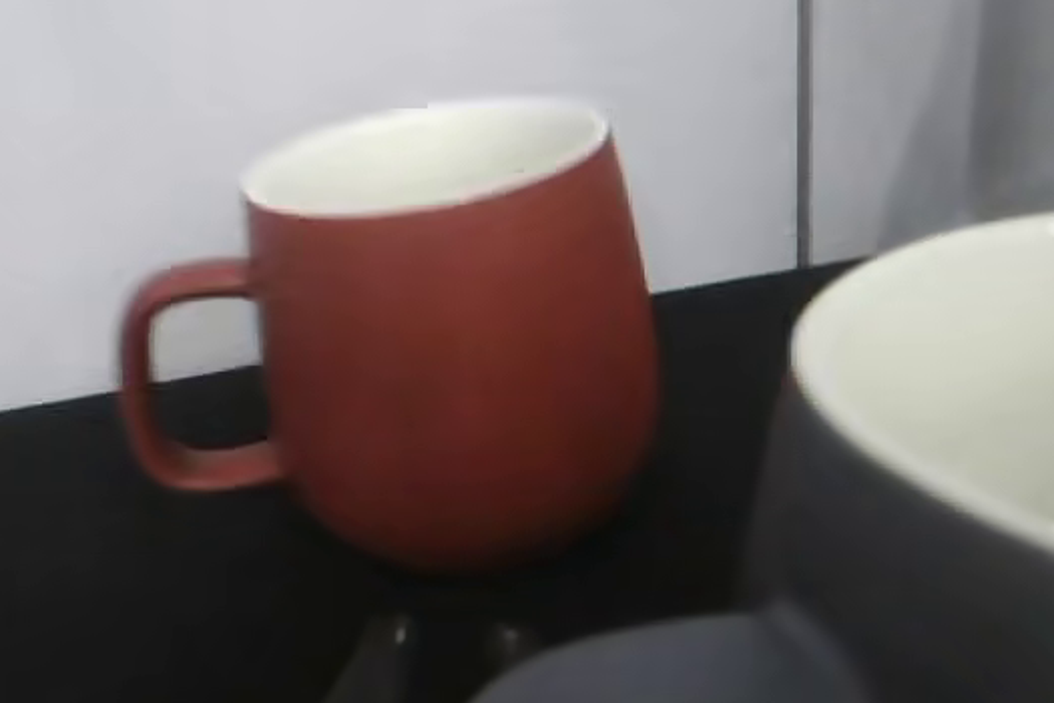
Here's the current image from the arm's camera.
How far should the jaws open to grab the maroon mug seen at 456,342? About 11.6 cm across.
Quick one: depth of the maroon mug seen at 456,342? The maroon mug seen at 456,342 sits about 17.8 cm away.
